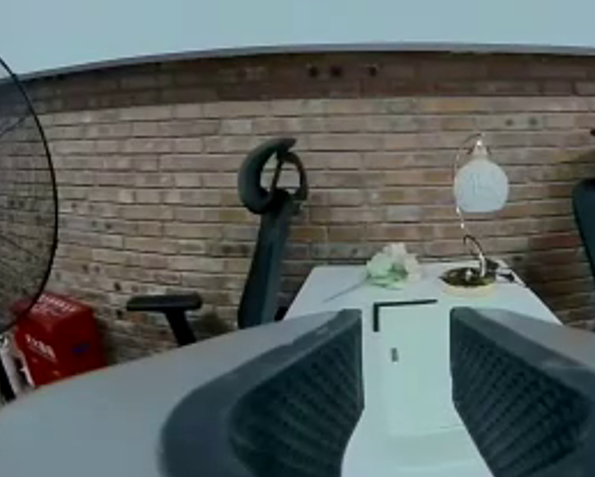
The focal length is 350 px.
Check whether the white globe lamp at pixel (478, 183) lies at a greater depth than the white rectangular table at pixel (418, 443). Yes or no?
Yes.
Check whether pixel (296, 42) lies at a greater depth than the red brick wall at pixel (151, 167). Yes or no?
No.
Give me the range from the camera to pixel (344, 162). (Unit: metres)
About 1.082 metres.
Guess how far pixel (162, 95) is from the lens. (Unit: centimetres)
About 118.3 centimetres.
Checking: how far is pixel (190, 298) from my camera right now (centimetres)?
About 125.7 centimetres.
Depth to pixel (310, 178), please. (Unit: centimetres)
About 112.4 centimetres.
